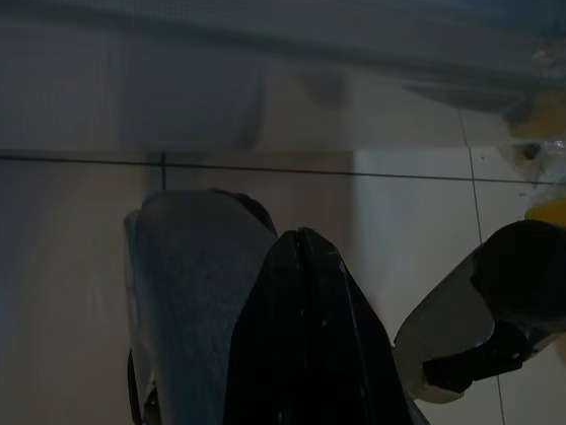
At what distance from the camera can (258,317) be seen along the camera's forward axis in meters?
0.077

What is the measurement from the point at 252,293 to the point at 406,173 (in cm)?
77.7

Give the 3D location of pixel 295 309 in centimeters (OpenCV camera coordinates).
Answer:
(0.2, 1.8, 7.4)

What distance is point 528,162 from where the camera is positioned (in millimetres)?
869

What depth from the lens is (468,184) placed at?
0.870 m

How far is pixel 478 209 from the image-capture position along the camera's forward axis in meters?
0.857

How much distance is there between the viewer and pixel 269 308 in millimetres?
77

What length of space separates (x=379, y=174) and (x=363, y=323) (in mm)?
745

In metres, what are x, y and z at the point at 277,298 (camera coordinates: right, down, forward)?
(-0.001, 0.016, 0.077)

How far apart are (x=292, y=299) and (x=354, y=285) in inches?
0.55

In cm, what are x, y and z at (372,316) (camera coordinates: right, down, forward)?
(1.7, 1.9, 7.6)

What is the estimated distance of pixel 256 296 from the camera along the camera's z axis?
82mm

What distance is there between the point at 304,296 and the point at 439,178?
32.90 inches

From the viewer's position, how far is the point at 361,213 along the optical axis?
2.530 ft

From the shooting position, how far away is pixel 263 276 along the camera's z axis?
86 mm

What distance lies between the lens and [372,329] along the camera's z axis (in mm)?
73
